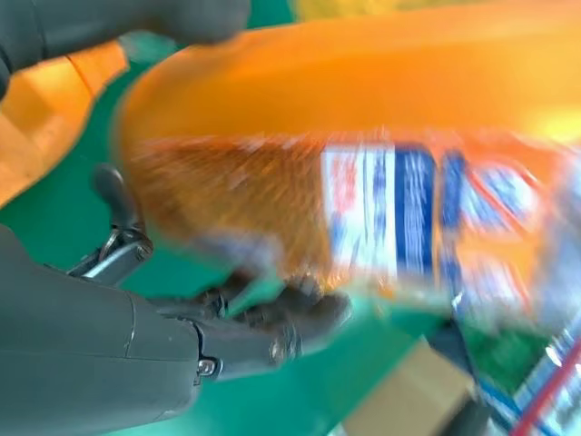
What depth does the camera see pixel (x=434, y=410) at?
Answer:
Maybe 64.7 cm.
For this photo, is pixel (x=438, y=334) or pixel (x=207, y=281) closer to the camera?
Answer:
Pixel (x=207, y=281) is closer.
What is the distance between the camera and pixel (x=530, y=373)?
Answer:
Roughly 220.3 cm from the viewpoint.
